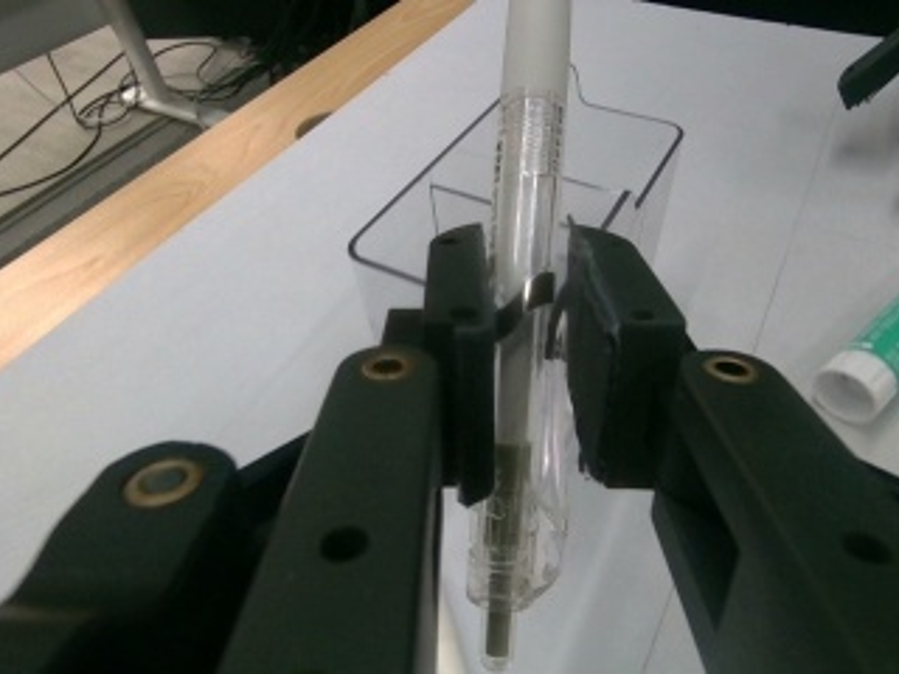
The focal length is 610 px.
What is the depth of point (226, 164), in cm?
41.9
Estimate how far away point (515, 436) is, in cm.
10.2
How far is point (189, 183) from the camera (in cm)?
40.5
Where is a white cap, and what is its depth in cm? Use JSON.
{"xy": [858, 380], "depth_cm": 22.3}
